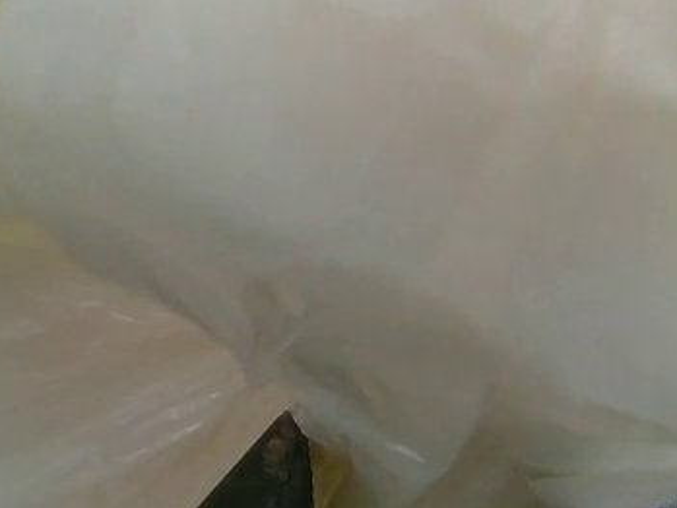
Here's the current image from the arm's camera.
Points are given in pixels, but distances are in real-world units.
**Question:** distance between the spot at pixel (503, 59) and the spot at pixel (105, 189)?
**Answer:** approx. 3.5 cm

**Question:** Quick check: how far is the spot at pixel (249, 51) from the spot at pixel (243, 12)?
**Answer:** approx. 0.3 cm

**Question:** Estimate the real-world distance between the spot at pixel (295, 460) and the spot at pixel (266, 505).
**Answer:** approx. 1.2 cm

